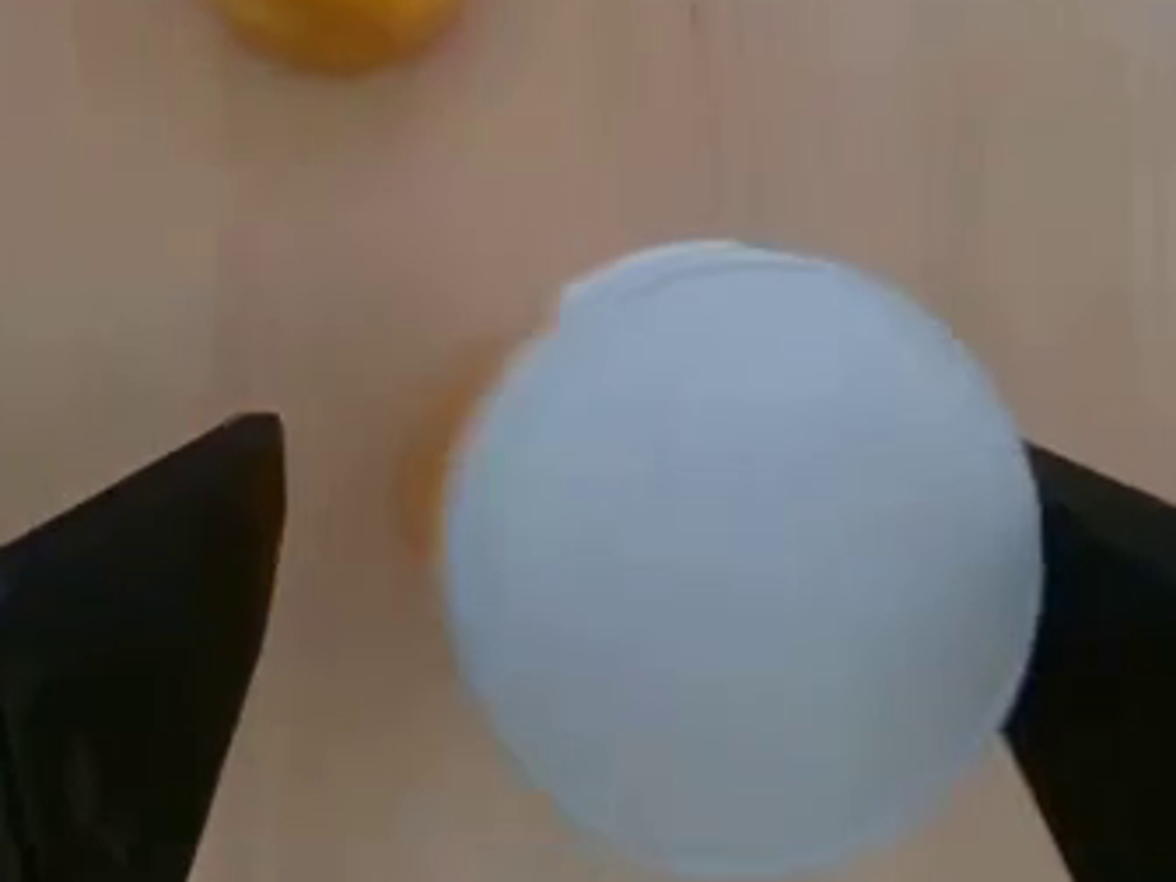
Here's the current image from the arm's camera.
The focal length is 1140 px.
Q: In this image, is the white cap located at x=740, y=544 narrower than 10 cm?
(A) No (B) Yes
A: B
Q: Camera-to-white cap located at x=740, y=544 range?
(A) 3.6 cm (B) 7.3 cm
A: B
